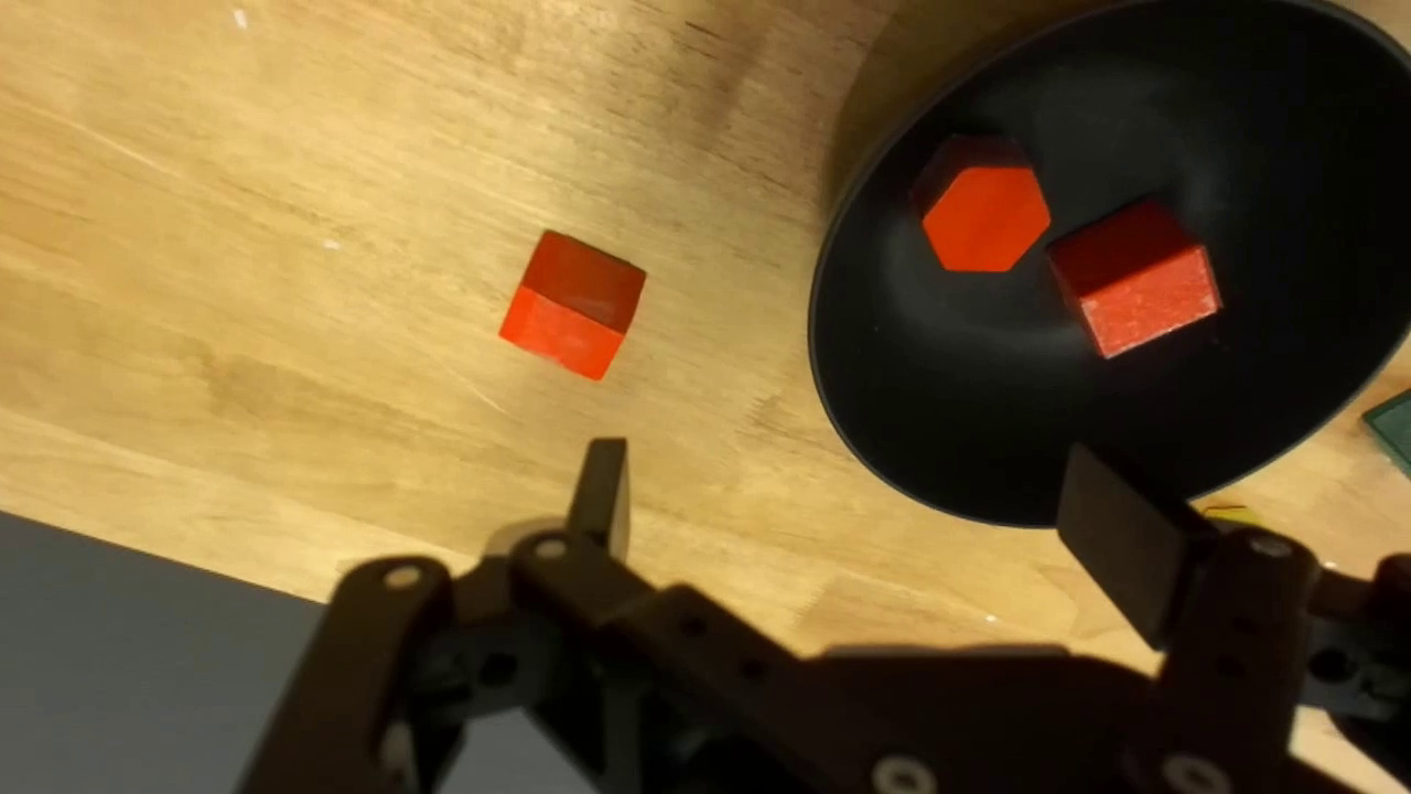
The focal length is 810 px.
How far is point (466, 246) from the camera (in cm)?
29.8
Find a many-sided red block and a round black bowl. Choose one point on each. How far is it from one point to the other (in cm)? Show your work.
Many-sided red block: pixel (977, 194), depth ≈ 24.8 cm
Round black bowl: pixel (1221, 106), depth ≈ 24.7 cm
Gap in the image plane ≈ 7.9 cm
Depth gap = 24.8 - 24.7 = 0.1 cm
Distance = sqrt(gap in the image plane^2 + depth gap^2) = sqrt(7.9^2 + 0.1^2) = 7.9 cm
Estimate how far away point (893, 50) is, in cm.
25.2
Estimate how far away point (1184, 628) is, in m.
0.091
